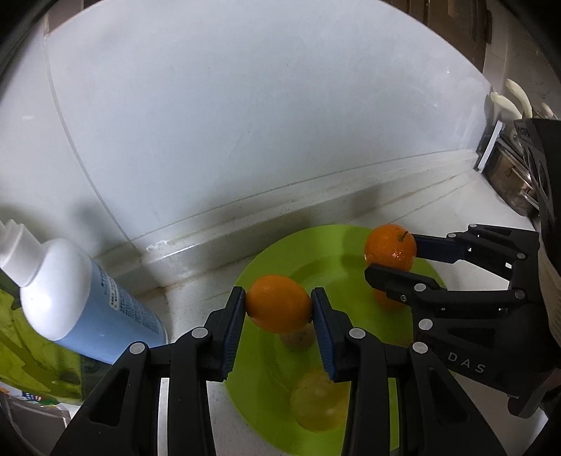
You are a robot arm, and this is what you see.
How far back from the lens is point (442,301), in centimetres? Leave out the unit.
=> 7.8
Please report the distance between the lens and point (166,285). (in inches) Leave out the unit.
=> 7.7
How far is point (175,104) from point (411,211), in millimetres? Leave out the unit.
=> 303
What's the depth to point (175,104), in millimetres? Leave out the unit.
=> 101
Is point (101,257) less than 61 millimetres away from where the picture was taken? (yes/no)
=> No
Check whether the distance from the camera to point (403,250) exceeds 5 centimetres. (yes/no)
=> Yes
